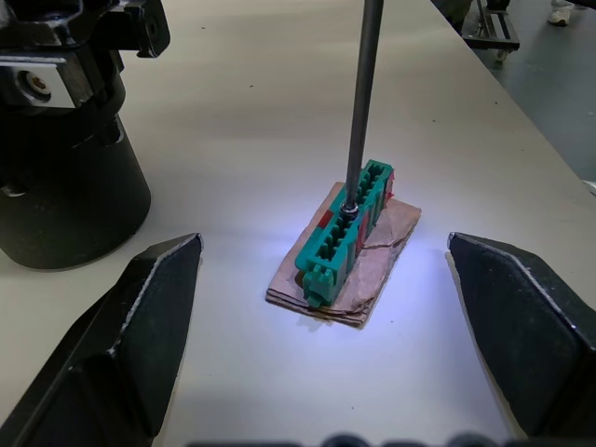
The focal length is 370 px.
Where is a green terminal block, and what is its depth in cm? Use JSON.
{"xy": [326, 261], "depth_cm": 8.9}
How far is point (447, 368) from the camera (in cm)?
8.2
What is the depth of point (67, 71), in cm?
6.7
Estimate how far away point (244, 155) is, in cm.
13.8
